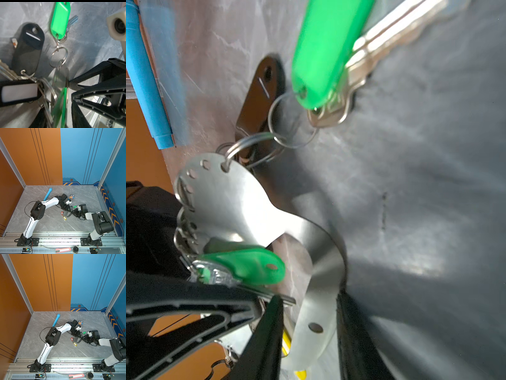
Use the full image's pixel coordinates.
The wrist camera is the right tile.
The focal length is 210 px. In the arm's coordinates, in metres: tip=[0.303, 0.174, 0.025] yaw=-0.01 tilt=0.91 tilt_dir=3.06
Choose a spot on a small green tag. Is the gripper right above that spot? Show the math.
Small green tag: at (246, 265)
Spot straight below the gripper: (318, 297)
Offset right in the image ≈ -0.025 m
Offset up in the image ≈ 0.013 m
Image right, in the arm's axes = (cos(yaw), sin(yaw)) = (cos(-0.01), sin(-0.01)) = (1.000, -0.010)
Image up, in the arm's axes = (-sin(yaw), cos(yaw)) = (0.010, 1.000)
Move = offset right × image right + offset up × image up = -0.025 × (1.000, -0.010) + 0.013 × (0.010, 1.000) = (-0.025, 0.013) m
Target = tip + move = (0.303, 0.174) + (-0.025, 0.013) = (0.278, 0.187) m
Length of the move = √((-0.025)² + 0.013²) = 0.028 m
Lined up (within 0.02 m)? 0.028 ≥ 0.02, so no
